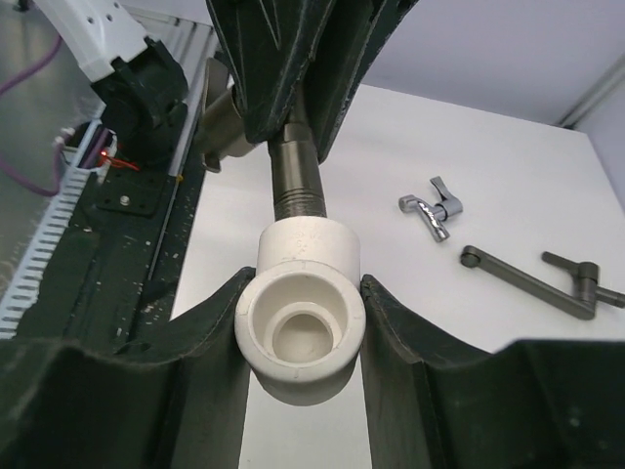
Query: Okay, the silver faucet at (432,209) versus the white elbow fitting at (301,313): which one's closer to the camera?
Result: the white elbow fitting
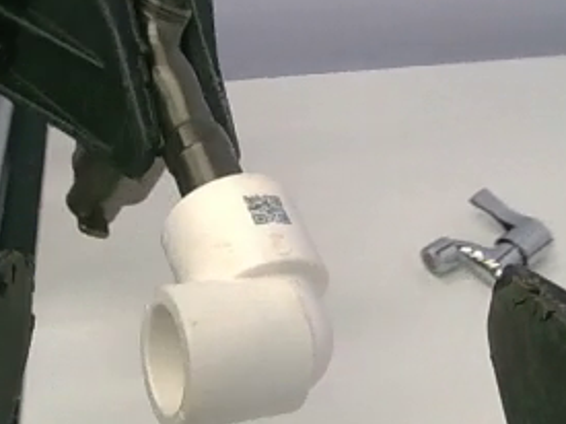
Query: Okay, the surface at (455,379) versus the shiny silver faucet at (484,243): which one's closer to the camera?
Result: the surface at (455,379)
